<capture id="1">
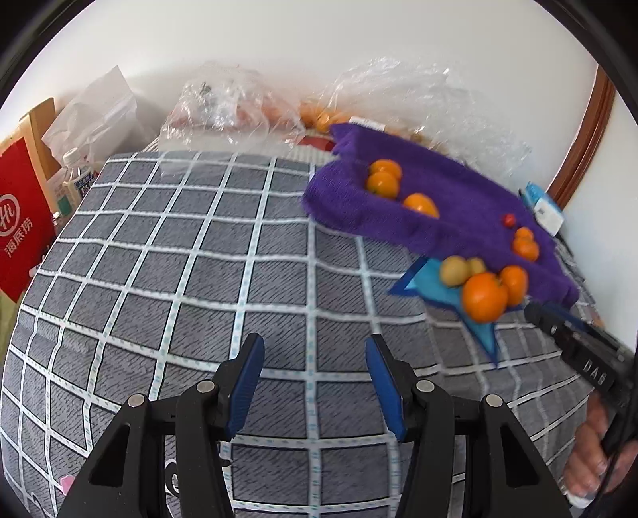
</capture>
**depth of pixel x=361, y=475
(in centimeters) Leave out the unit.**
9.2

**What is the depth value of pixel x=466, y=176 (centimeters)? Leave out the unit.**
31.4

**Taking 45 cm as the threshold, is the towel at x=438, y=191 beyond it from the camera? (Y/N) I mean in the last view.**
N

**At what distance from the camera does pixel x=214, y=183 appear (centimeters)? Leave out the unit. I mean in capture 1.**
20.8

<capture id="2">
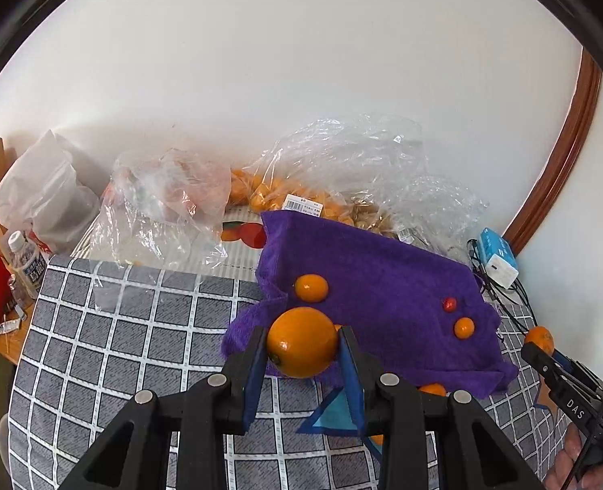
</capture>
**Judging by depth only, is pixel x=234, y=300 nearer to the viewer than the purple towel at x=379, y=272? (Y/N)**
Y

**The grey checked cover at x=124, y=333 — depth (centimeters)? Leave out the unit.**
18.6

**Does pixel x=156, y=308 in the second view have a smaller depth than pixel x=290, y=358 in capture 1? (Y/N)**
N

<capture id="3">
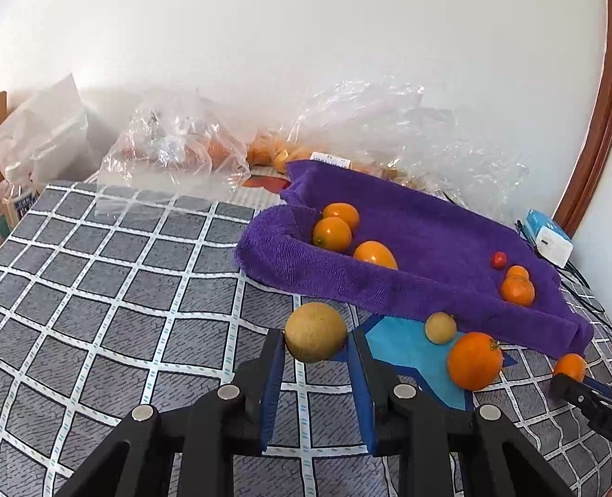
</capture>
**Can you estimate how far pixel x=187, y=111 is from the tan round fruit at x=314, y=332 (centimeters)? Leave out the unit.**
34.2

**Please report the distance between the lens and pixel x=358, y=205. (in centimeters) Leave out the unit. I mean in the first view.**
18.1

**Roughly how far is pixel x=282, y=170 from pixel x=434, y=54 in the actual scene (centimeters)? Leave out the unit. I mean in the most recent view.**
34.7

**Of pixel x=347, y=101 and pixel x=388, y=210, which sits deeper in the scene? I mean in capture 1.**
pixel x=347, y=101

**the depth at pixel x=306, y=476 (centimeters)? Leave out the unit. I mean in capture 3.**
10.4

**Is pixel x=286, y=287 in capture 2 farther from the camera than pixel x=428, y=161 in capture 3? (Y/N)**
N

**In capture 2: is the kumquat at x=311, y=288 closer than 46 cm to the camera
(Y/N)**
Y

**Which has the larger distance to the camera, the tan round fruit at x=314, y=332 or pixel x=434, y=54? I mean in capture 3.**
pixel x=434, y=54

